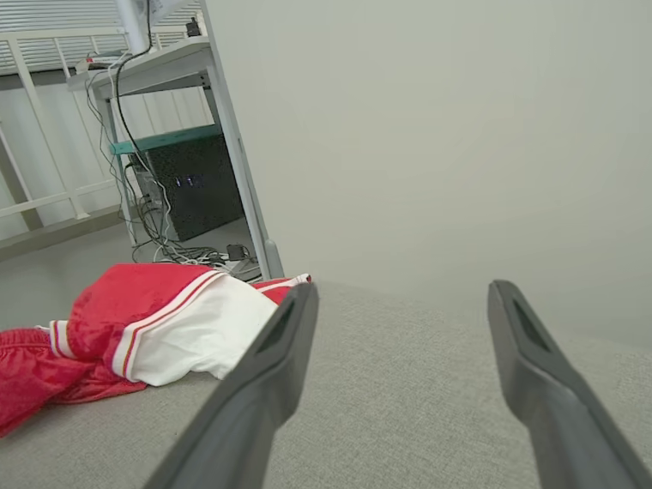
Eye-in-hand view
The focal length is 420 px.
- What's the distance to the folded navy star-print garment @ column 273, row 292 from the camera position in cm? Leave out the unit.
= Can't see any folded navy star-print garment.
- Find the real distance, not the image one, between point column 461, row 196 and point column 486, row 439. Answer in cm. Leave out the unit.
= 51.5
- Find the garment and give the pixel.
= column 130, row 334
